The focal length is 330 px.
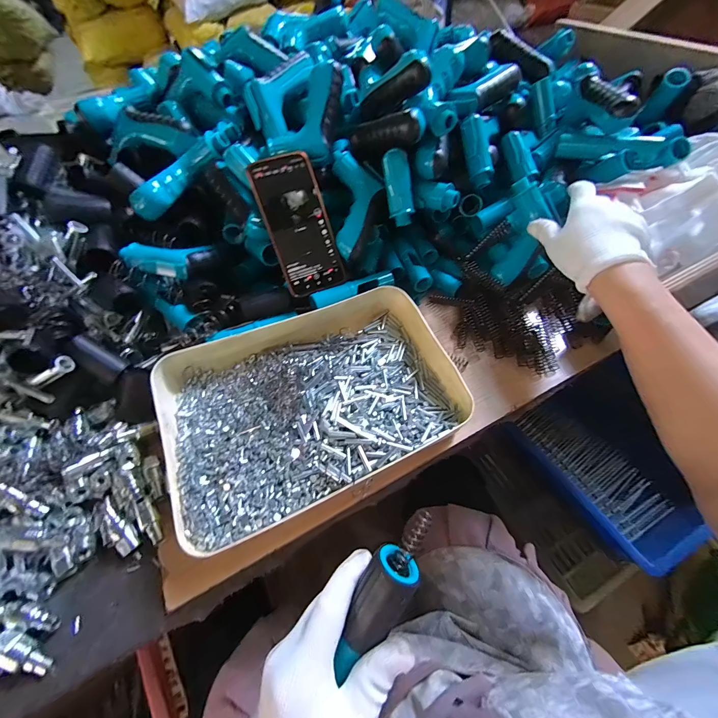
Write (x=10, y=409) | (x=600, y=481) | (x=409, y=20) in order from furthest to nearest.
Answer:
(x=600, y=481)
(x=409, y=20)
(x=10, y=409)

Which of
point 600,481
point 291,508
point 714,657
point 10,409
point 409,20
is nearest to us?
point 714,657

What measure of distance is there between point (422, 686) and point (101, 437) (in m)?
0.430

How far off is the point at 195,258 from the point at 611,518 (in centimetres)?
76.7

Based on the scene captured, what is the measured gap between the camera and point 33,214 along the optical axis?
43.4 centimetres

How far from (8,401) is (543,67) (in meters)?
0.847

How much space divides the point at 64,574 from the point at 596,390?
79.2cm

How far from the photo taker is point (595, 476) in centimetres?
58.7

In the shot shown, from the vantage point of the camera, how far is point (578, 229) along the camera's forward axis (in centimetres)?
34.9

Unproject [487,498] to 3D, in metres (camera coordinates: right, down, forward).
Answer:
(0.214, 0.233, 0.544)

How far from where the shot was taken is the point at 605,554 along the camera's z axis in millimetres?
576

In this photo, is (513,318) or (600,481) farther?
(600,481)

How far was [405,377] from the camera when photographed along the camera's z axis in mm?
423

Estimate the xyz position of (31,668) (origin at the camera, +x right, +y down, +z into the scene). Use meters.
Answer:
(-0.292, 0.276, 0.290)

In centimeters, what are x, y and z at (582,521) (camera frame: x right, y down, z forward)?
(41.5, 30.1, 60.4)

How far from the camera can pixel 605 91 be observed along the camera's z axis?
43.0 centimetres

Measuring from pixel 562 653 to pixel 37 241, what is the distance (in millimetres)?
778

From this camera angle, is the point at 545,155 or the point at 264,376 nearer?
the point at 264,376

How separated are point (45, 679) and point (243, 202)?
520 mm

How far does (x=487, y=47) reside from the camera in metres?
0.451

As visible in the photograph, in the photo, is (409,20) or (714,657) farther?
(409,20)

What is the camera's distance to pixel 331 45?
0.502m

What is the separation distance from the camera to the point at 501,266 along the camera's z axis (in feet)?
1.504
